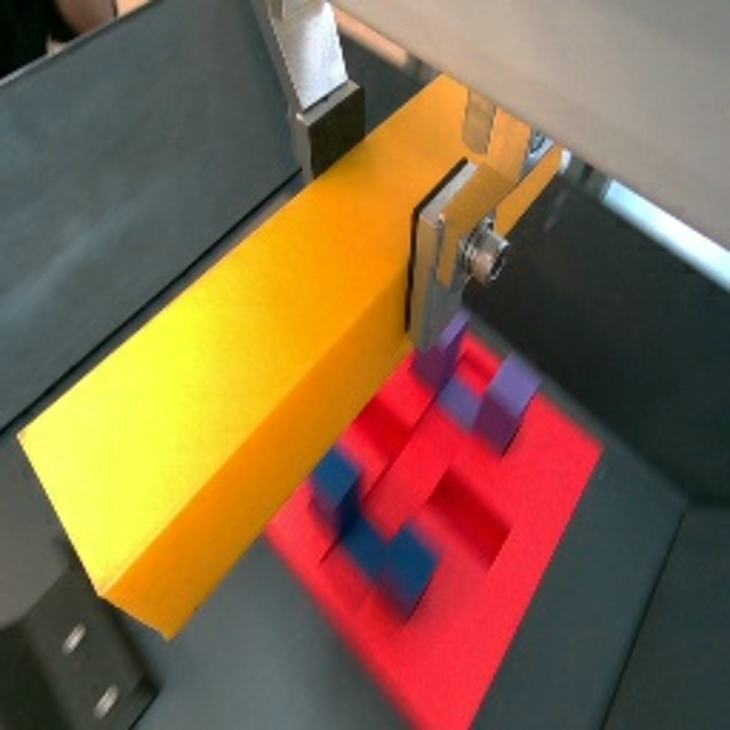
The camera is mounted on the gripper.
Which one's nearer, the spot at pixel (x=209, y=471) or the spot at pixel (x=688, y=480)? the spot at pixel (x=209, y=471)
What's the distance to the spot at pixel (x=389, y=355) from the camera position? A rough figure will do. 143 millimeters
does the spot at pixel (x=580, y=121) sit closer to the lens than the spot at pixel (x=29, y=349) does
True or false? true
